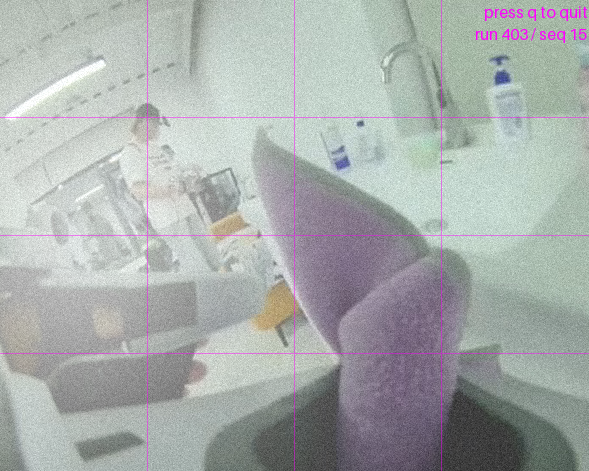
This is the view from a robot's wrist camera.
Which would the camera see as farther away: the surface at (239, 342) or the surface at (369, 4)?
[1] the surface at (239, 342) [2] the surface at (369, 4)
1

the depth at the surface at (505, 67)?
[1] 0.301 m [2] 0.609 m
1

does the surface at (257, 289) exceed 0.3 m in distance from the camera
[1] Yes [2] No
2

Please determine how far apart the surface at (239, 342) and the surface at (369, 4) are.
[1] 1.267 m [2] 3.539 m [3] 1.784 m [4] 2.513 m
3

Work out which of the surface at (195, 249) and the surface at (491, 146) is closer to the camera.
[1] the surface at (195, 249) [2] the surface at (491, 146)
2

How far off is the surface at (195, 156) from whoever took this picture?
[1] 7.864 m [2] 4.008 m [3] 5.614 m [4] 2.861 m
2

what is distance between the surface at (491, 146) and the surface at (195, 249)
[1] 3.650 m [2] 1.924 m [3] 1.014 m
2

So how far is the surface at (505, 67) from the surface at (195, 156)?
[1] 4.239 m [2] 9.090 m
1

